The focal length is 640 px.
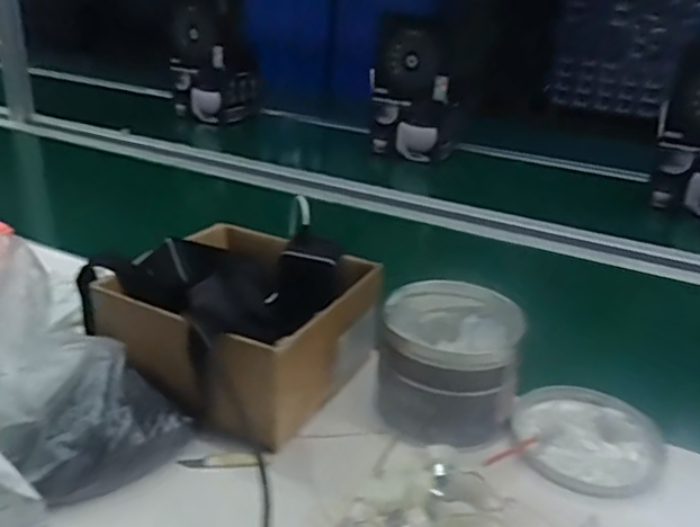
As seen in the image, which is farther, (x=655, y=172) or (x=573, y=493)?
(x=655, y=172)

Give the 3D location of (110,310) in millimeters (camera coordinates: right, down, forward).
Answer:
(-212, 41, 569)

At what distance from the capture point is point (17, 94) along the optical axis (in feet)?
4.65

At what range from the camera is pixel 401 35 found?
1220mm

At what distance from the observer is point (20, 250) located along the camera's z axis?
0.61 metres

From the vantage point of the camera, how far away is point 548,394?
0.62m

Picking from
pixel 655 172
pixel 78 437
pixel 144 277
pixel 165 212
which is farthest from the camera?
pixel 165 212

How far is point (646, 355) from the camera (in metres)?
1.04

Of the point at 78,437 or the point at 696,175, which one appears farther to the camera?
the point at 696,175

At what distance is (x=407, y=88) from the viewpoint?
1277 millimetres

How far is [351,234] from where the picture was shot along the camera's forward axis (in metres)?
1.18

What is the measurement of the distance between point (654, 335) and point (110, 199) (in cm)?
117.7

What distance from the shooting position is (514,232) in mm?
1061

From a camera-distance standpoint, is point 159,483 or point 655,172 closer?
point 159,483

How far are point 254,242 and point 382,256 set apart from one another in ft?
1.70

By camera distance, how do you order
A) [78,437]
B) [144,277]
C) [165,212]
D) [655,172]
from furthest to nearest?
[165,212] → [655,172] → [144,277] → [78,437]

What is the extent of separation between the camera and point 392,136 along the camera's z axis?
4.422 ft

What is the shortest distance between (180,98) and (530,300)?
3.096 feet

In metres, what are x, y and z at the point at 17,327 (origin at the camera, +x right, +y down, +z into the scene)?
(-0.281, 0.054, 0.544)

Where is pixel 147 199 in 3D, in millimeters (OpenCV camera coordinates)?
(-473, -149, 1504)

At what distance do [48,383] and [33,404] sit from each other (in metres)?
0.02

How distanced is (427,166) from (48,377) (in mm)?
1006

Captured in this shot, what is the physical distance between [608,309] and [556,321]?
0.322 ft
